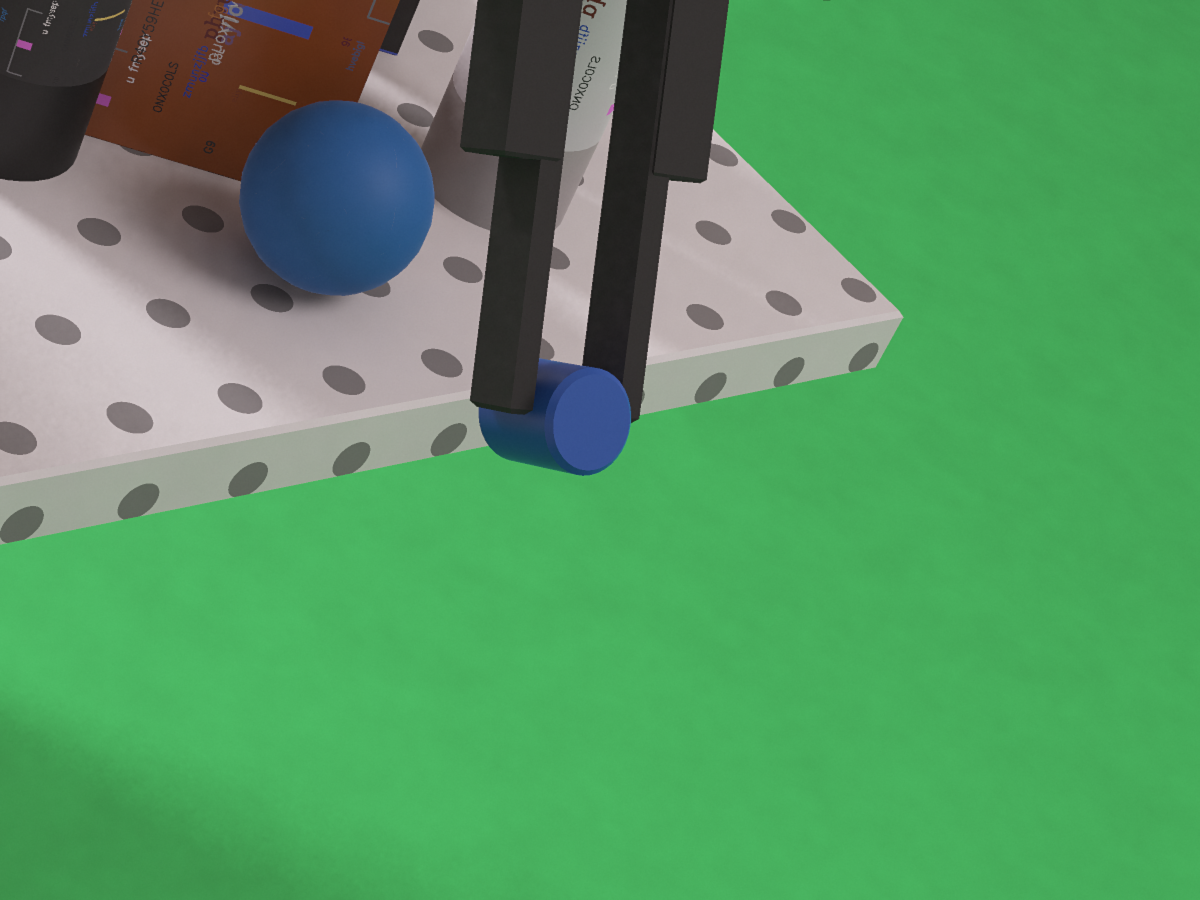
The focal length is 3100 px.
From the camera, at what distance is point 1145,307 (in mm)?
3067

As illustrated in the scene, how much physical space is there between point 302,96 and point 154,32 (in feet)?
0.186

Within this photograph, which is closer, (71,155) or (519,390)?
(519,390)

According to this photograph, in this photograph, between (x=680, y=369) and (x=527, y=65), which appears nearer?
(x=527, y=65)

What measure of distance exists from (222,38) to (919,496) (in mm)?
1625

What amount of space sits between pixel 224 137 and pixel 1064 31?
99.42 inches

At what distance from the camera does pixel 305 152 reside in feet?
3.393

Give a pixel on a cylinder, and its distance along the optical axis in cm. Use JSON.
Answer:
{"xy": [564, 421], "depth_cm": 72.4}

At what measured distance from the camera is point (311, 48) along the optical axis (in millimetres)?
1079

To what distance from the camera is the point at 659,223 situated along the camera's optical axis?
742mm

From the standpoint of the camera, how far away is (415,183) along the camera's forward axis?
3.432 ft

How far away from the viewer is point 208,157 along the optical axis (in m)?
1.104

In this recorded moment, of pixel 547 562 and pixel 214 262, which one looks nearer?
pixel 214 262

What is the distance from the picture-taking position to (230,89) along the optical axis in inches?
42.82

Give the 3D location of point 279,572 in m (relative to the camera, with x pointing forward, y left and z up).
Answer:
(2.229, 0.230, -0.088)

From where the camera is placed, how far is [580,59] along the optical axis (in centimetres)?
111.0

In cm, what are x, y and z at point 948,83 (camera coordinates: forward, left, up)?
(328.7, -36.9, 38.8)

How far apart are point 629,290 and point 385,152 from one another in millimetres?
315
